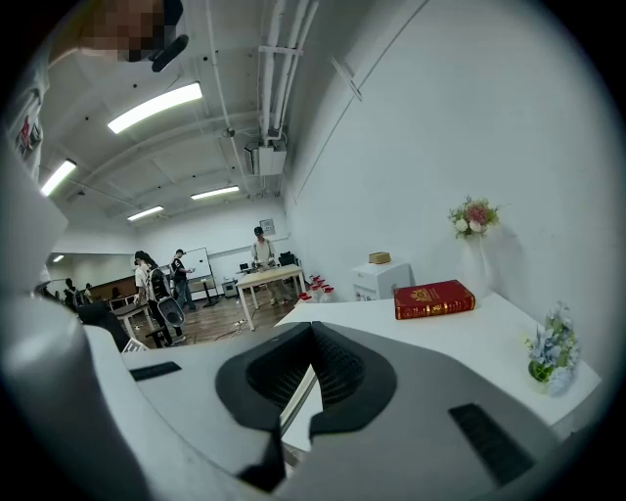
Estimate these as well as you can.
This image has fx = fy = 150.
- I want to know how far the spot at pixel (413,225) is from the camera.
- 0.78 m
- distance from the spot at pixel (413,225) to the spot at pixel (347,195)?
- 0.76 m
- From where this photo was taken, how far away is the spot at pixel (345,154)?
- 1.23 m
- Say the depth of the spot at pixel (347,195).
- 1.38 m
